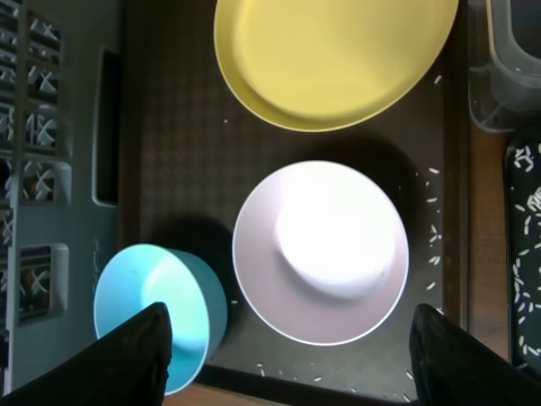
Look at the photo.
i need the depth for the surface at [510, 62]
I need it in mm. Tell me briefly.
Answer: The z-distance from the camera to the surface at [510, 62] is 145 mm.
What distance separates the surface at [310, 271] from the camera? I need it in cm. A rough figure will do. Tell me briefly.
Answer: From the viewpoint of this photo, the surface at [310, 271] is 28 cm away.
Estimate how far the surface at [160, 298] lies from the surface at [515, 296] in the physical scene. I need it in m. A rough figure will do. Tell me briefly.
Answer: From the surface at [515, 296] to the surface at [160, 298] it is 0.29 m.
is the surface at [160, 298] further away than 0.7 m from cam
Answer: no
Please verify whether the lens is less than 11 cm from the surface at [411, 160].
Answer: no
